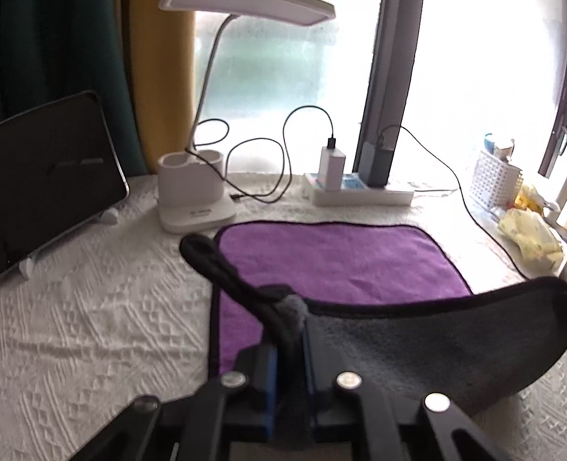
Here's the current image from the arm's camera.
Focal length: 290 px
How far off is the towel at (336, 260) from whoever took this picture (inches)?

about 12 inches

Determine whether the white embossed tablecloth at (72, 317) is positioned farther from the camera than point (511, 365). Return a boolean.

true

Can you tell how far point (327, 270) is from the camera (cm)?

about 30 centimeters

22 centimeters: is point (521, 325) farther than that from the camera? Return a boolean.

false

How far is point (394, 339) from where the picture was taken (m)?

about 0.13 meters

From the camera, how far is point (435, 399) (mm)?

about 60 millimeters

